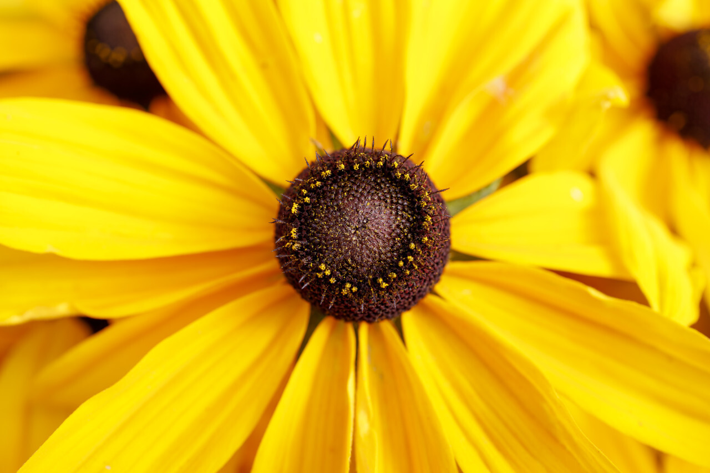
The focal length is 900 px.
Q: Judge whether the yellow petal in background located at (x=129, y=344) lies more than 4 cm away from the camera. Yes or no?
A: yes
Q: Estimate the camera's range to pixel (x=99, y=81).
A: 11.5 cm
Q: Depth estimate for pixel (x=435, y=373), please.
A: 8.5 cm
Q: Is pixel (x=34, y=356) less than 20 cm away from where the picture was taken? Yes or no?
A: yes
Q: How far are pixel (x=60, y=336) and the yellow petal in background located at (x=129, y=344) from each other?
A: 2.0 cm
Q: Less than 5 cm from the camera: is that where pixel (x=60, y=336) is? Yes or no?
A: no
